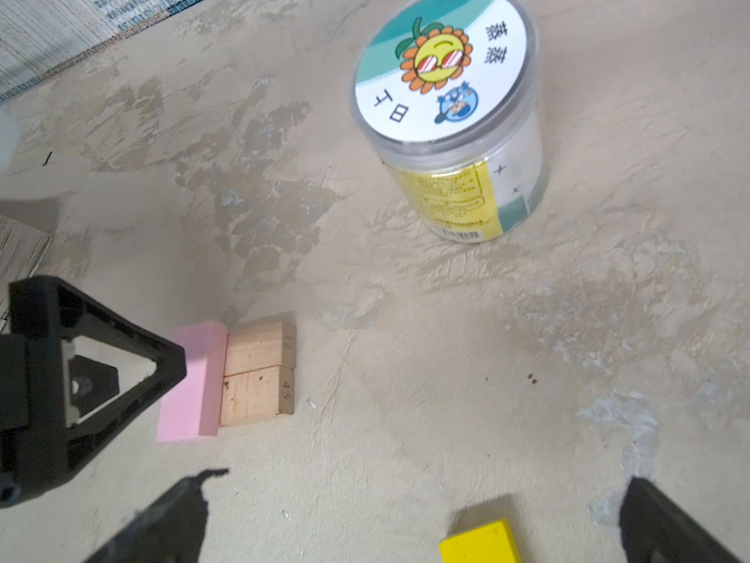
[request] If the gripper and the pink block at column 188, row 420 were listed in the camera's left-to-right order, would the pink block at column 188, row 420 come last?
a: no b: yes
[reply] a
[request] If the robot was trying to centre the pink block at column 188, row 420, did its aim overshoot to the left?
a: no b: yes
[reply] a
